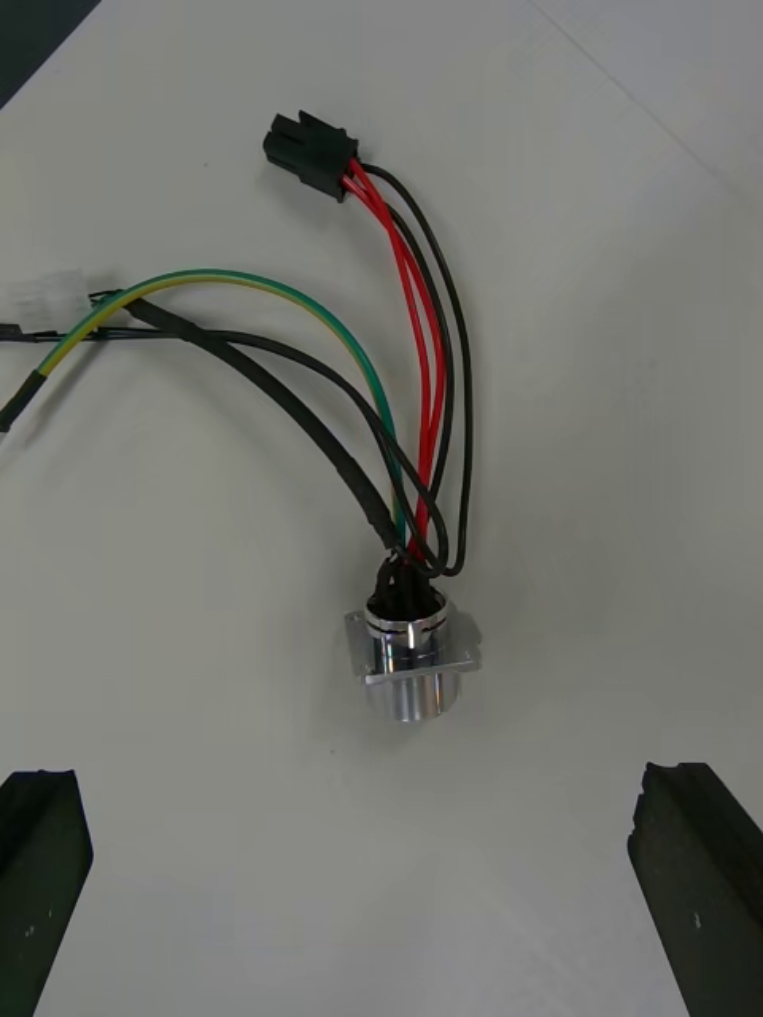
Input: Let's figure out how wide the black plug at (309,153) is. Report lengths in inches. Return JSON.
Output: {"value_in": 0.7}
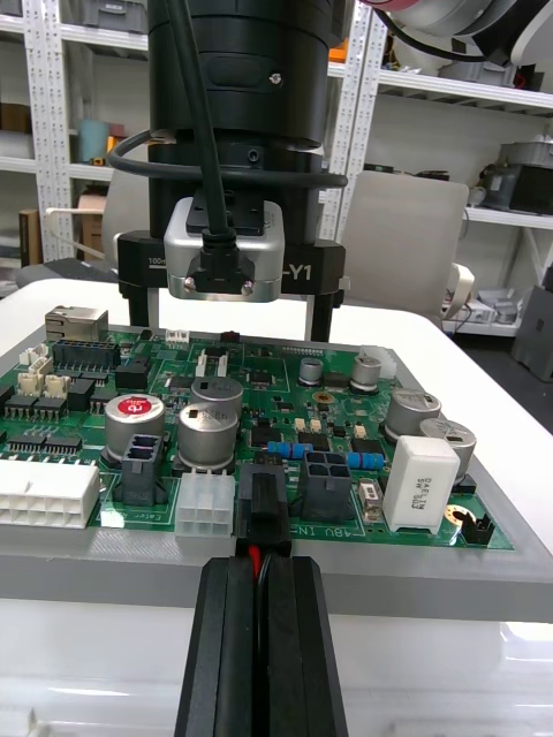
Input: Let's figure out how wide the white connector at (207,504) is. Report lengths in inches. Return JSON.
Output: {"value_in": 0.6}
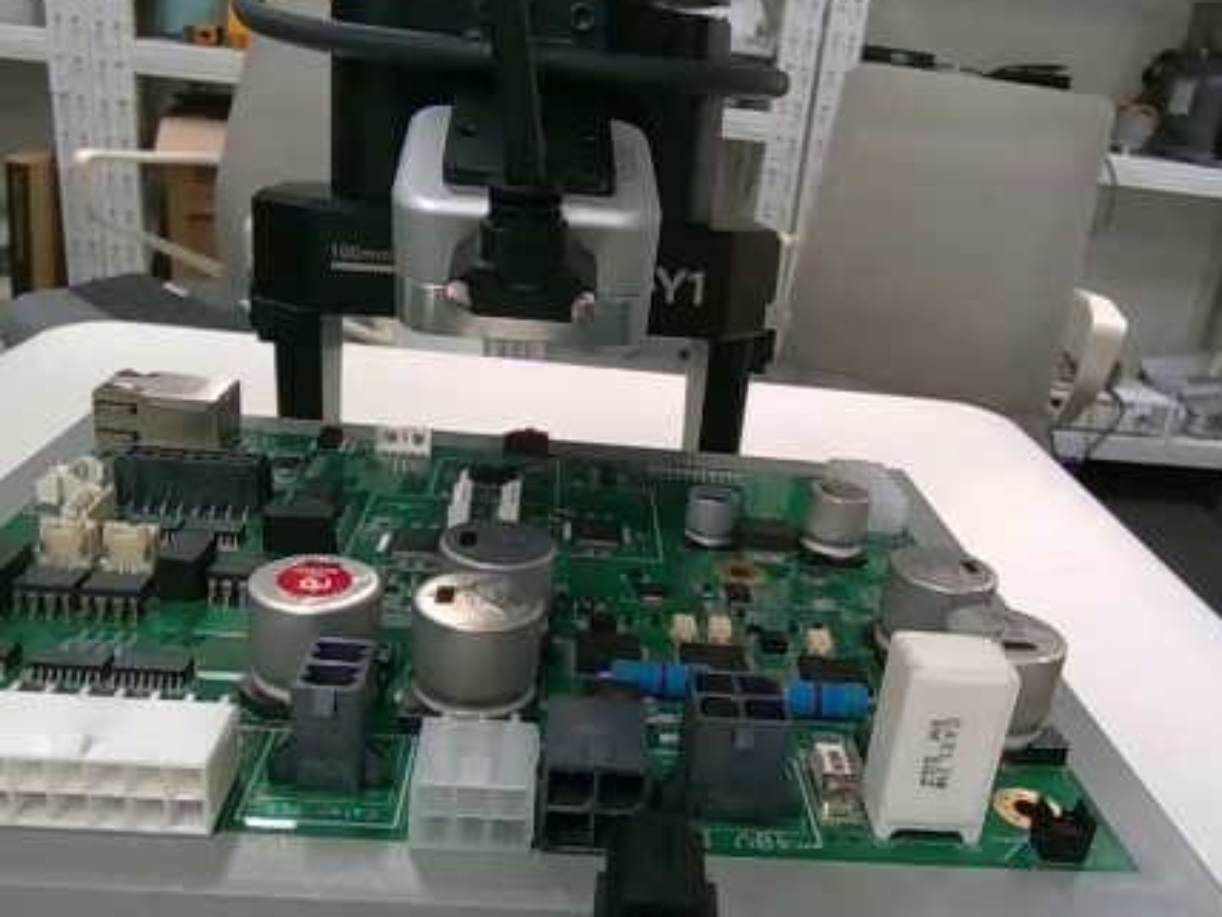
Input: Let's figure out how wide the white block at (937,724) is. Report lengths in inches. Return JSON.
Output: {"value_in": 0.6}
